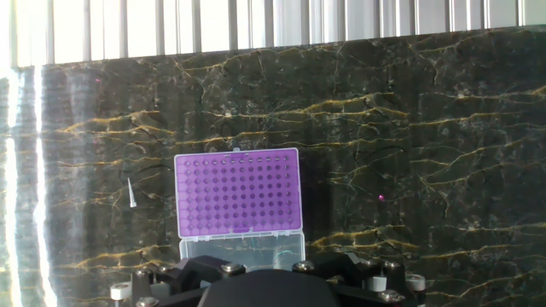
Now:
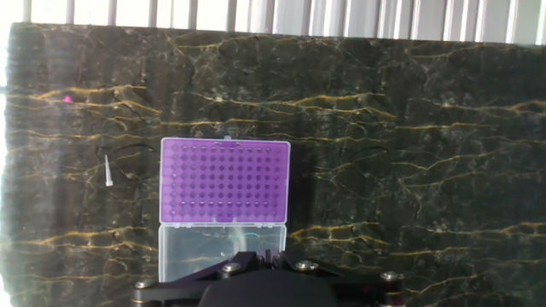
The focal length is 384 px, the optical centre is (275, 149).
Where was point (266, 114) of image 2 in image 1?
[275, 125]
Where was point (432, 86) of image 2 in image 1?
[443, 79]
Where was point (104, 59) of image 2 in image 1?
[120, 89]
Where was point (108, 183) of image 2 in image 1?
[132, 205]
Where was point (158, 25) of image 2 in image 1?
[166, 52]
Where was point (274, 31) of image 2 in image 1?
[275, 45]
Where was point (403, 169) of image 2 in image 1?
[424, 166]
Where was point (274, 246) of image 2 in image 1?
[297, 257]
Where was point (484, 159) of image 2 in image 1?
[511, 148]
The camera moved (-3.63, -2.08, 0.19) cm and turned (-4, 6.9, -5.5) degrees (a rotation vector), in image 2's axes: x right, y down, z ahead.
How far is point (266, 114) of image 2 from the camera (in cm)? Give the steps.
Match in image 1: (275, 125)
Lens distortion: small
Corrected for the turn = (275, 125) rotated by (4, -6.9, 5.5) degrees = (232, 96)
Parallax in x = 232 - 266 = -34 px
Pixels from centre = 232 - 275 = -43 px
Depth = (focal length * move right - pixels from centre * move ahead) / parallax = (384 * (-3.63) - (-43) * 0.19) / (-34) = (-1393.92 - (-8.17)) / (-34) = -1385.75 / (-34) = 40.8 cm
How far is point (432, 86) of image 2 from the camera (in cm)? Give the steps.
Match in image 1: (443, 79)
Lens distortion: small
Corrected for the turn = (443, 79) rotated by (4, -6.9, 5.5) degrees = (399, 69)
Parallax in x = 399 - 432 = -33 px
Pixels from centre = 399 - 275 = 124 px
Depth = (focal length * move right - pixels from centre * move ahead) / parallax = (384 * (-3.63) - 124 * 0.19) / (-33) = (-1393.92 - 23.56) / (-33) = -1417.48 / (-33) = 43.0 cm
